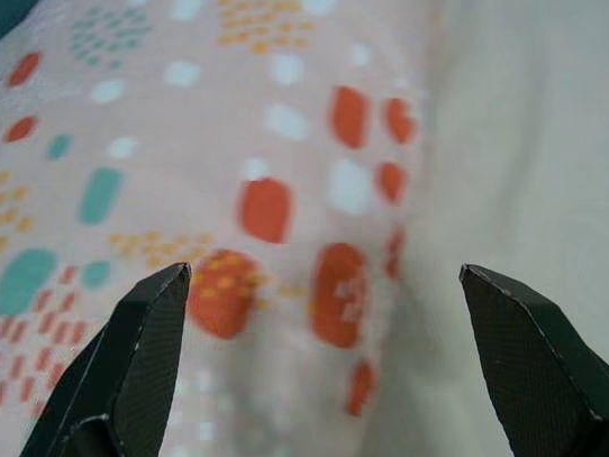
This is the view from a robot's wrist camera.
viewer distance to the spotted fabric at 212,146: 0.193 metres
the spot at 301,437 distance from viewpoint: 0.174 metres
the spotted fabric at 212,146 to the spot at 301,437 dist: 0.122 metres
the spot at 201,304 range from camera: 0.167 metres
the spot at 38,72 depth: 0.252 metres
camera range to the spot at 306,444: 0.175 metres
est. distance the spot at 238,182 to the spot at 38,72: 0.154 metres
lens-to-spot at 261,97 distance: 0.205 metres
